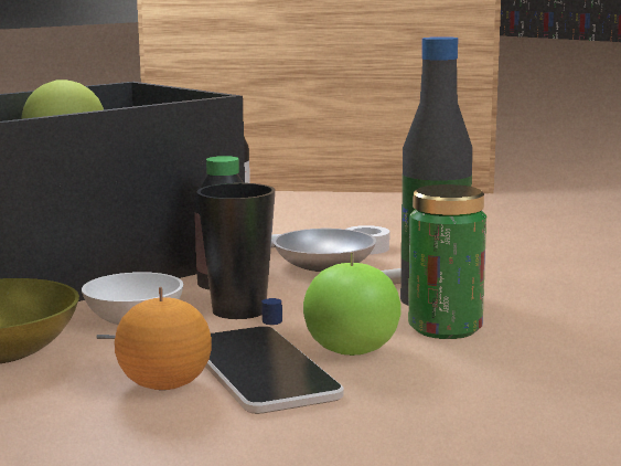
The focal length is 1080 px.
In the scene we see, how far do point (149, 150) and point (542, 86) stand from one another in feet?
5.818

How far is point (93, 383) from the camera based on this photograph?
0.781 metres

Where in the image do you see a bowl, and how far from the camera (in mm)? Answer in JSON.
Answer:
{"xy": [127, 290], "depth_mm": 953}

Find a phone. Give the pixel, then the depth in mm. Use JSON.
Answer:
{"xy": [268, 371], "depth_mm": 781}

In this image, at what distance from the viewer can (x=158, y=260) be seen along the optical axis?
1.026 metres

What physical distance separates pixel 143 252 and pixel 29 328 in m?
0.234

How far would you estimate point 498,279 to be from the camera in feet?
3.390

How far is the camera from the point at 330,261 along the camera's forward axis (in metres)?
1.036

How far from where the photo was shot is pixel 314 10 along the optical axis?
138.4 cm

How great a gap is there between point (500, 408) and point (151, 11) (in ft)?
2.808

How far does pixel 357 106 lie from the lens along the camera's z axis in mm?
1407

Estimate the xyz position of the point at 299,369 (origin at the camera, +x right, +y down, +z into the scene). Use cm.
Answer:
(-0.8, 9.9, 78.5)

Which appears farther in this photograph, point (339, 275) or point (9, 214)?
point (9, 214)

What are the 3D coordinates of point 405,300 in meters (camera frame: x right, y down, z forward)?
(0.084, 0.060, 0.959)

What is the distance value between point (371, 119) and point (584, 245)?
368 millimetres

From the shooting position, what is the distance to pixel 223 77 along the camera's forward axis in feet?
4.655

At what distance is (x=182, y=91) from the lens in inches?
44.21
